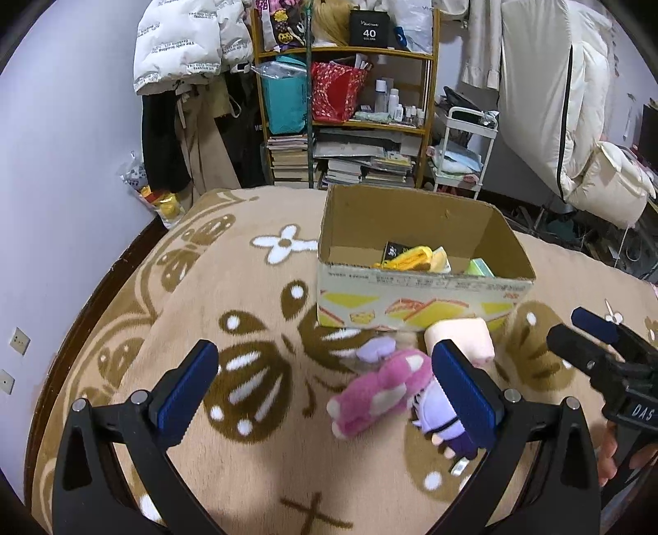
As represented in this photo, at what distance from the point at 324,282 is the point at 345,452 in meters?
0.175

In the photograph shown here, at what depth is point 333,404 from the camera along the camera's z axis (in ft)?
0.623

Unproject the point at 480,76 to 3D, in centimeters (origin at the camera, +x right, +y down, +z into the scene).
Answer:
(63.8, -79.1, 66.9)

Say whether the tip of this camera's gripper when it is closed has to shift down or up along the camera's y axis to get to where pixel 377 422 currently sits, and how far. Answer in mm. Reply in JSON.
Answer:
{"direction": "down", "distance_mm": 125}

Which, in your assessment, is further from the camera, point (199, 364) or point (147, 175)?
point (147, 175)

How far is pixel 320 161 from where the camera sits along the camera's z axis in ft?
3.491

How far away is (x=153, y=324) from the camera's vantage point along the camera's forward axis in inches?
12.18

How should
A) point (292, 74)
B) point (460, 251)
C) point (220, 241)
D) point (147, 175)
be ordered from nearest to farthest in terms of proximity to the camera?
point (460, 251)
point (220, 241)
point (292, 74)
point (147, 175)

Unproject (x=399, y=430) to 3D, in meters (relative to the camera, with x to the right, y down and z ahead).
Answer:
(0.078, 0.169, 0.218)

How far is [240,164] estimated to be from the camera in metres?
1.089

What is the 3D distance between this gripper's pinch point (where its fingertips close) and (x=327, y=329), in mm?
173

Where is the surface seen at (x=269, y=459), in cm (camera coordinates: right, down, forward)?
(-5.6, 19.2, 19.8)

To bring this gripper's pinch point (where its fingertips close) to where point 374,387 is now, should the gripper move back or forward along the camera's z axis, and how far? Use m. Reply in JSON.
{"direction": "forward", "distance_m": 0.072}

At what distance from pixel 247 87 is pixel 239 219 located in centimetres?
89.7

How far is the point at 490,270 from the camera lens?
0.283m

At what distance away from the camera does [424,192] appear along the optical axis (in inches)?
12.02

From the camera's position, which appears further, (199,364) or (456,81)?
(456,81)

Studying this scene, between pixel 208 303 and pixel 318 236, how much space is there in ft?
0.662

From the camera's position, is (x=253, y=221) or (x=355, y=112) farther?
(x=355, y=112)

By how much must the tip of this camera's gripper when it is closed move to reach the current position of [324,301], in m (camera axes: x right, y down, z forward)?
(-0.001, -0.001, 0.126)

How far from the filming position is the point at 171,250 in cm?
41.9

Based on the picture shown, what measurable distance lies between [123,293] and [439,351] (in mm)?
484

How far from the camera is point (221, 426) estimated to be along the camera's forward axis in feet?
0.710

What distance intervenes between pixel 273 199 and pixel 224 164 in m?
0.653

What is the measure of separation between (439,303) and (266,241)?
0.278 m

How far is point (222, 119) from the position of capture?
913 mm

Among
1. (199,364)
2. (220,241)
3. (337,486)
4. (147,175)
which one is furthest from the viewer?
(147,175)
